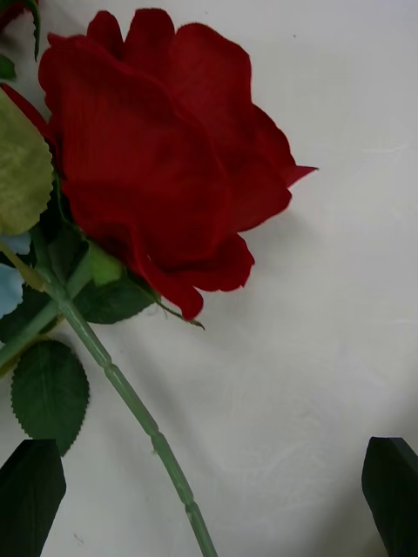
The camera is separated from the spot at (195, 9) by 13.4 cm.
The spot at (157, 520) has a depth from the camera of 17.5 cm.
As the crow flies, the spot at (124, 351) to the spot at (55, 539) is 11.0 cm.
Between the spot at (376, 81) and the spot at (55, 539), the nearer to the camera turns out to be the spot at (376, 81).
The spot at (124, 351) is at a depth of 15.8 cm.
